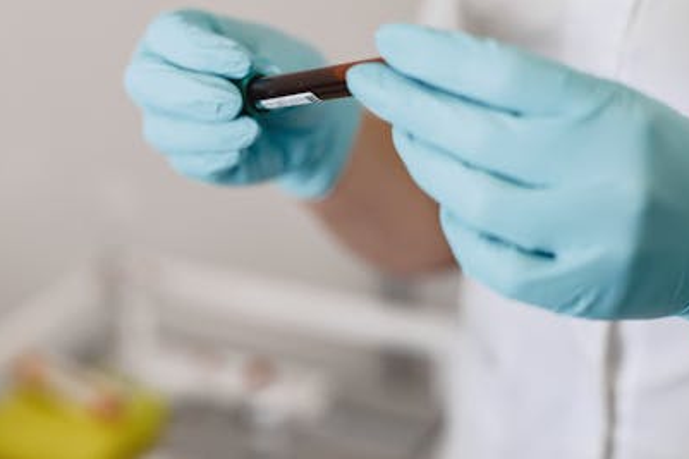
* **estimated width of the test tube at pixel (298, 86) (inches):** 0.5
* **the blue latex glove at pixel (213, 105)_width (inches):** 4.3
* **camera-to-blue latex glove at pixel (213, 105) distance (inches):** 24.4
